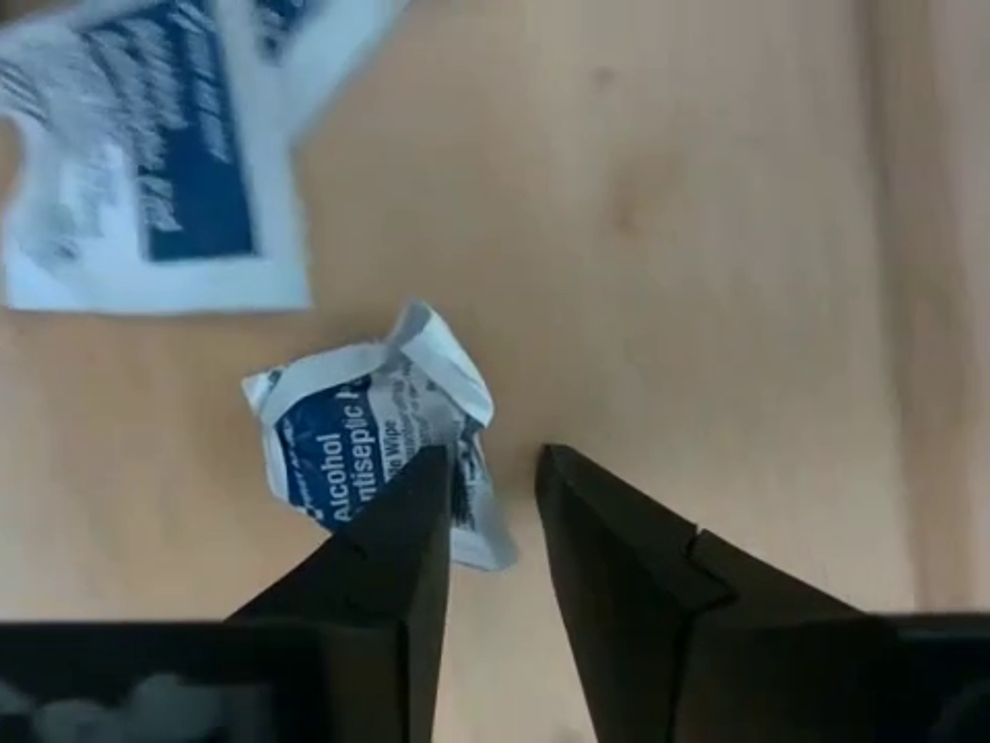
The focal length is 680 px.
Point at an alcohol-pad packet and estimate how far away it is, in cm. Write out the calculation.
Pixel: (372, 401)
Edge pixels: (272, 487), (481, 429)
Apparent span = √((481 − 272)² + (487 − 429)²) = 217 px
Actual span ≈ 3.5 cm
Distance = focal length × actual span ÷ apparent span = 680 × 3.5 ÷ 217 = 11.0 cm
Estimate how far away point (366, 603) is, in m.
0.061
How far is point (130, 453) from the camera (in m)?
0.114
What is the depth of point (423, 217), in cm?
10.1
